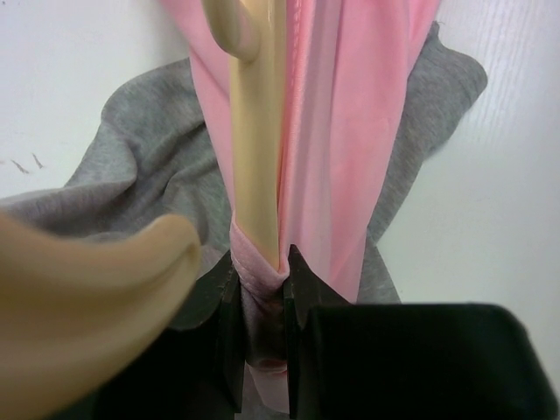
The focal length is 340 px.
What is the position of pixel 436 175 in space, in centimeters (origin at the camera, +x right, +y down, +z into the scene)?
(11.3, -2.6, 25.1)

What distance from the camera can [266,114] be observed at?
0.284ft

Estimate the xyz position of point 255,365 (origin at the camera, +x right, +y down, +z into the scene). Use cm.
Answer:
(-0.9, 5.2, 11.4)

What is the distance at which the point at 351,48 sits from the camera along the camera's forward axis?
22.5 cm

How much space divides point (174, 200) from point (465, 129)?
22.4 cm

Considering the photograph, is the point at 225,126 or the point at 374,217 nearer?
the point at 225,126

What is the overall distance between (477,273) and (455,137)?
0.10 m

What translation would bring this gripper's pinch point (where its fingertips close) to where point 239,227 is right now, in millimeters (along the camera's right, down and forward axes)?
(-6, -13, -51)

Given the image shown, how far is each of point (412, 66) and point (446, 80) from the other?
25 mm

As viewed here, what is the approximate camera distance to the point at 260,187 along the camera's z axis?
93 mm

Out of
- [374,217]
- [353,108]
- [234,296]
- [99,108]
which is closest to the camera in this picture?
[234,296]

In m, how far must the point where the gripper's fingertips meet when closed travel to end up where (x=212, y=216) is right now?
0.13

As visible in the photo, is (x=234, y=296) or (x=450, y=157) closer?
(x=234, y=296)

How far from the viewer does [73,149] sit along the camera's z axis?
0.28 metres

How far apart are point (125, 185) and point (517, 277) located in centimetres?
30.4

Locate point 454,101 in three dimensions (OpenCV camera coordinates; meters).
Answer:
(0.116, -0.073, 0.230)

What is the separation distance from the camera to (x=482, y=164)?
247 mm

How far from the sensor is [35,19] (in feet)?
0.89

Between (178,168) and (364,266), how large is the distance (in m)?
0.17

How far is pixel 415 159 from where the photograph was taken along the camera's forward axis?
24.3 centimetres

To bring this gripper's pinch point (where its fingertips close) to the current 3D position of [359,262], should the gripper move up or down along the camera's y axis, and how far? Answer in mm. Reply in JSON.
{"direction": "down", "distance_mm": 21}

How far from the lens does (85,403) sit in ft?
0.10

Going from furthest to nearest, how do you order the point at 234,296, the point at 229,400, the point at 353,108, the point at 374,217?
the point at 374,217 > the point at 353,108 > the point at 234,296 > the point at 229,400

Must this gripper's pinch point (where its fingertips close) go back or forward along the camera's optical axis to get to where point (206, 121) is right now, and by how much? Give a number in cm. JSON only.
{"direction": "forward", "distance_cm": 9.1}

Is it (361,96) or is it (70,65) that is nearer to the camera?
(361,96)

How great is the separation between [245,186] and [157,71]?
21.5 cm

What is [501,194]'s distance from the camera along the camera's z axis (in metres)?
0.25
